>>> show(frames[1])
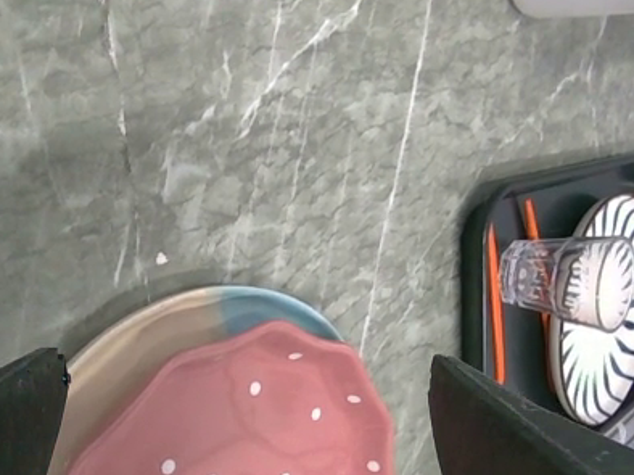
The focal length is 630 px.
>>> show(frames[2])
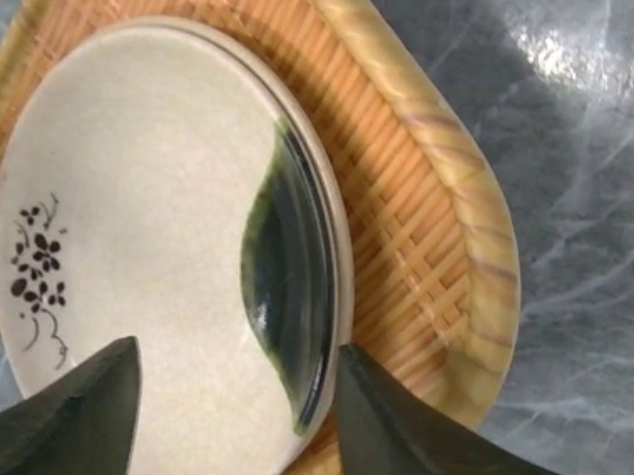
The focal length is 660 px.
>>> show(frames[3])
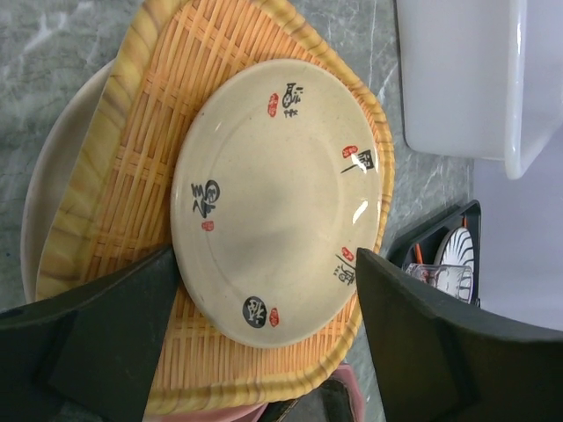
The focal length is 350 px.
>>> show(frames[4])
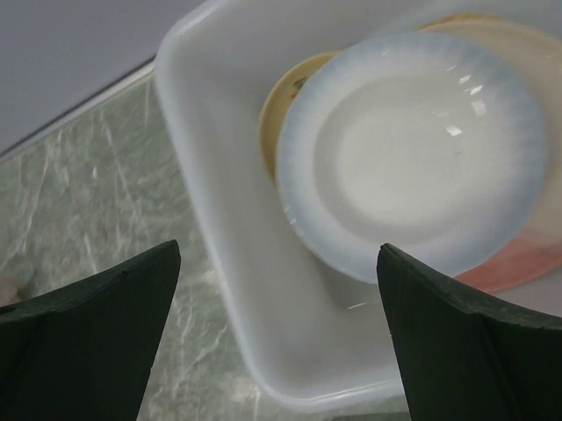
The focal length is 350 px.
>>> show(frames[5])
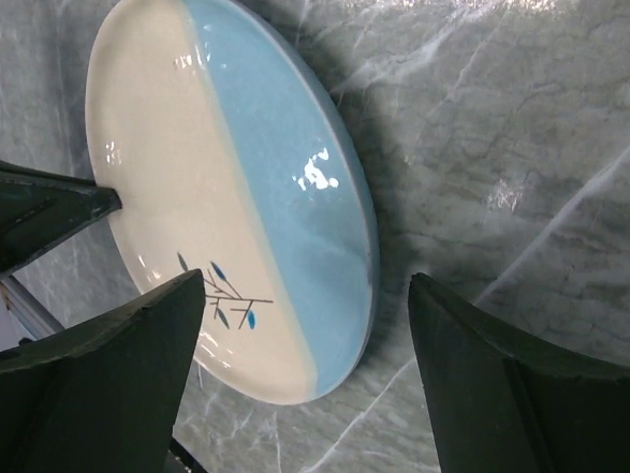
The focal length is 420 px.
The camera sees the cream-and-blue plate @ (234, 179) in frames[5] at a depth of 192 mm.
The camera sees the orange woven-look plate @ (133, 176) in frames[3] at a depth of 130 mm.
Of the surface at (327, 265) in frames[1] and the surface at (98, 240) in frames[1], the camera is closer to the surface at (98, 240) in frames[1].
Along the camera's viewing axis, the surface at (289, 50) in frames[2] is 178 mm out.
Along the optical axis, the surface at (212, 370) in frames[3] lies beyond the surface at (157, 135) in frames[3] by 25 mm.
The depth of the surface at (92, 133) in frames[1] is 235 mm.
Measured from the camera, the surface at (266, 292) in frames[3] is 186 mm away.
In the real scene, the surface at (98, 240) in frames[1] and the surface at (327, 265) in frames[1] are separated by 128 mm, point to point.
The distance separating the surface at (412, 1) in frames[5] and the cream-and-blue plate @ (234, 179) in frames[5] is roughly 105 mm.
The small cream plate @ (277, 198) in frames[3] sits 185 mm from the camera.
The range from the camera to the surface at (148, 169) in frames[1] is 253 mm.
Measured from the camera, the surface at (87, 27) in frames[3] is 168 mm away.
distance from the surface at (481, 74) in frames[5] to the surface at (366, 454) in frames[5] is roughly 185 mm
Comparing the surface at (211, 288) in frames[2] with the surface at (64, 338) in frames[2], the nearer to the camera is the surface at (211, 288) in frames[2].
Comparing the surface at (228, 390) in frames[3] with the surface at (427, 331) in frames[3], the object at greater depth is the surface at (228, 390) in frames[3].
